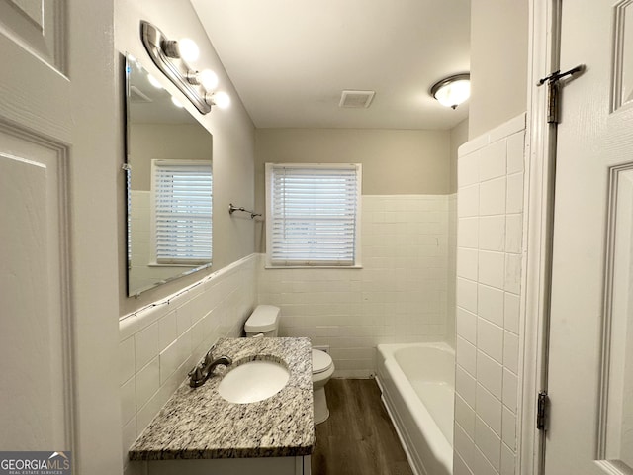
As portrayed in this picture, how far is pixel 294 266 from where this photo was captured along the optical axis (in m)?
2.64

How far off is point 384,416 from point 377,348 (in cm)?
59

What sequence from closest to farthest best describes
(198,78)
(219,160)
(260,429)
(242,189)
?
(260,429)
(198,78)
(219,160)
(242,189)

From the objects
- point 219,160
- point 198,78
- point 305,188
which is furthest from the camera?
point 305,188

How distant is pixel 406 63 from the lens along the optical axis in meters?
1.64

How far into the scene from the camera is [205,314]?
4.28ft

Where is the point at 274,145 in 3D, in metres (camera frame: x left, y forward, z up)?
(0.42, 2.62, 0.91)

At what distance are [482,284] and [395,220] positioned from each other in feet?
5.70

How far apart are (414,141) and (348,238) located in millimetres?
1193

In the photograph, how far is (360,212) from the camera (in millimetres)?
2645

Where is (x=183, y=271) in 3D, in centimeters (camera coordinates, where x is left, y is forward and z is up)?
(55, 110, -14)

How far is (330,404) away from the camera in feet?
7.34

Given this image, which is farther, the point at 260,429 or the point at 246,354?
the point at 246,354

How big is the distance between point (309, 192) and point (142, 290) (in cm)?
199

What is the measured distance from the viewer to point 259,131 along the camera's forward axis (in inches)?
103

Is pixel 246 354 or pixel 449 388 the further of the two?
pixel 449 388

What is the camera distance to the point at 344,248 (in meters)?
2.67

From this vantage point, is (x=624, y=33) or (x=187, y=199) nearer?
(x=624, y=33)

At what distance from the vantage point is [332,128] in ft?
8.59

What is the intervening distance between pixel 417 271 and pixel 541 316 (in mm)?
1971

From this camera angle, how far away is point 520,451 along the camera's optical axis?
2.56 ft

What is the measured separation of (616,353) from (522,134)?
23.5 inches

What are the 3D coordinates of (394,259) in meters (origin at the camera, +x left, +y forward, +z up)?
(-0.78, 2.65, -0.22)
